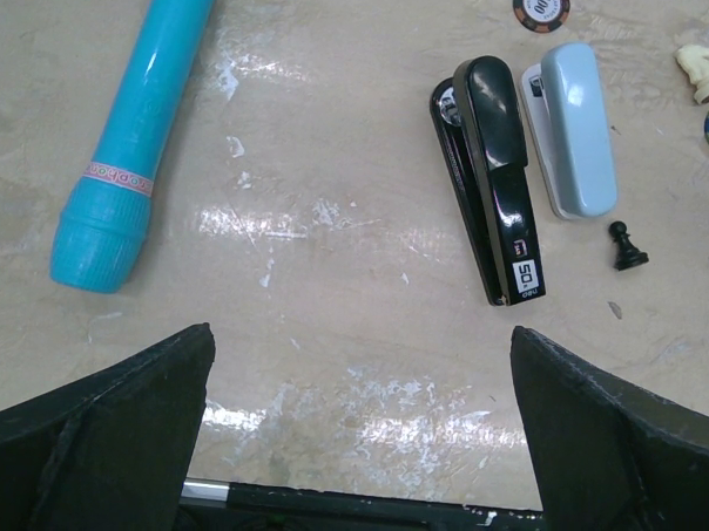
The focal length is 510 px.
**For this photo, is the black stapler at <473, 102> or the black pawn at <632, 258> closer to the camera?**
The black stapler

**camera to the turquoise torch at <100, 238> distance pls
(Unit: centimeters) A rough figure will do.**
Roughly 27 cm

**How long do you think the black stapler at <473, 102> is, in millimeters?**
Roughly 141 mm

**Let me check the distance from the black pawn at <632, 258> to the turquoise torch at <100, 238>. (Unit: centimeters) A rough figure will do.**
Roughly 32 cm

